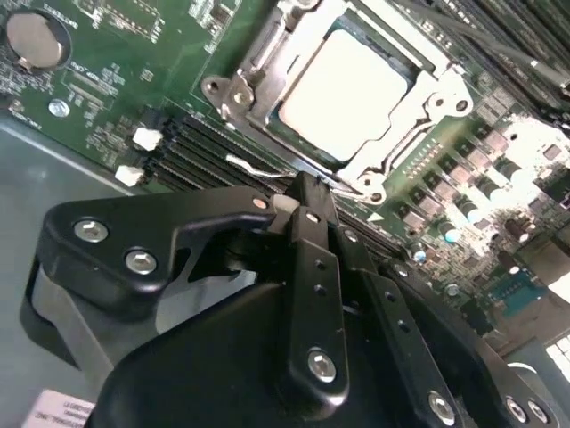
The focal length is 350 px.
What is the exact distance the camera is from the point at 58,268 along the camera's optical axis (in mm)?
67

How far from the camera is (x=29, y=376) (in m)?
0.236

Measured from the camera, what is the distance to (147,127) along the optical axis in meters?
0.146

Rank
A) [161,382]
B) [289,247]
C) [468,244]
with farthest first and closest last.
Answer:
[468,244] → [289,247] → [161,382]

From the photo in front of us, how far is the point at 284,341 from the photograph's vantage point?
0.220ft

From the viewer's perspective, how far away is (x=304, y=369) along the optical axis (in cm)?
6.0

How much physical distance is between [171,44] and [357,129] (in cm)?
8.6

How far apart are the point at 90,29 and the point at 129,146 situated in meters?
0.050

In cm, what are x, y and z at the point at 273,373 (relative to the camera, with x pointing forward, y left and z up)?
(6.5, 0.2, -3.0)

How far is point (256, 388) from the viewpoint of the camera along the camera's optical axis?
6.1 centimetres

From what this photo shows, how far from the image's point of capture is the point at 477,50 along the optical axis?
0.143 meters

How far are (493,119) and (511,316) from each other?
0.122 metres

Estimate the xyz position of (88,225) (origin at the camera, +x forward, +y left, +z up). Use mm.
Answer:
(73, 41, -3)

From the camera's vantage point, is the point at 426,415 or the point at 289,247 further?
the point at 289,247

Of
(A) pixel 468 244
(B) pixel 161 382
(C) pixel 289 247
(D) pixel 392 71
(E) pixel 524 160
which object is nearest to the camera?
(B) pixel 161 382

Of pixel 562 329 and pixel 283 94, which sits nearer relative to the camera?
pixel 283 94

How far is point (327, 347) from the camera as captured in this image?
0.221 feet

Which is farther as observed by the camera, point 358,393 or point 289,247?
point 289,247

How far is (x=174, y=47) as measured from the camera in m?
0.144

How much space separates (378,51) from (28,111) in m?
0.156

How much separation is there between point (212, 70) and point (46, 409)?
13.0cm

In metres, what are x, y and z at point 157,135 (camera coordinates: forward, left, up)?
(0.148, 0.053, 0.032)

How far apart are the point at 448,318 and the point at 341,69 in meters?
0.100
